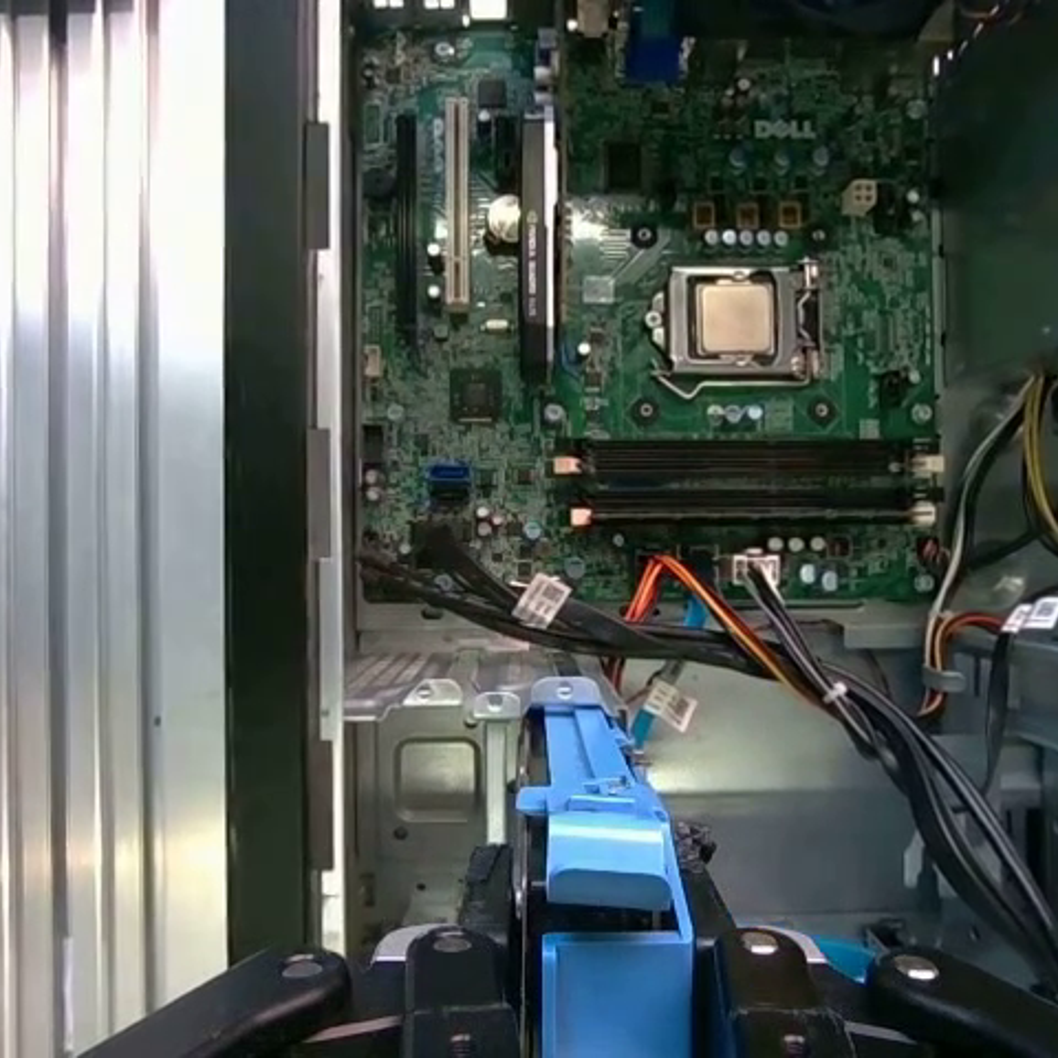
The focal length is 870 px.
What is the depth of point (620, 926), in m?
0.120
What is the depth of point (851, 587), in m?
0.372
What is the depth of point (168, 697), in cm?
38.0
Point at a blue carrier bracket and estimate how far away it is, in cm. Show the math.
Pixel: (618, 990)
Edges: (547, 874), (677, 861)
Size in pixels = √((677 - 547)² + (874 - 861)²) = 131 px
True size ≈ 1.8 cm
Depth = focal length × true size / size in pixels = 870 × 1.8 / 131 = 12.0 cm
